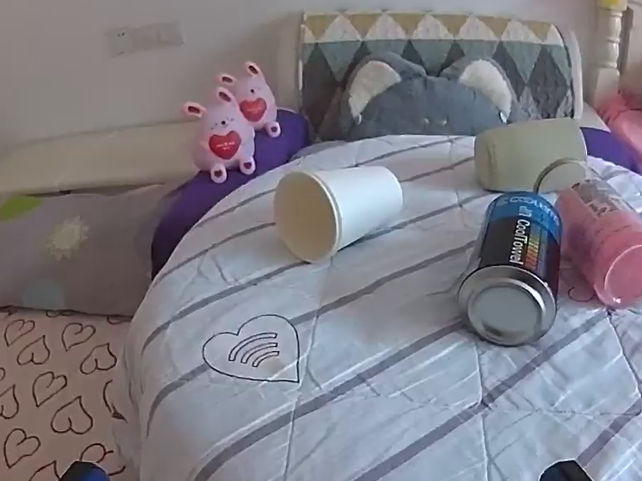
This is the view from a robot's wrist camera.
1. If I nudge the grey-green cup seen at (529, 153) away from the white paper cup seen at (338, 212), which way does it travel in the photo, left or right?
right
2. If a spotlight crossed the photo starting at the left edge, would it light the pink bottle seen at (613, 245) before or after lighting the centre?
after
3. In a list sorted by decreasing x-coordinate, would an object exactly at the image centre come after or before the grey-green cup seen at (529, 153)?
after
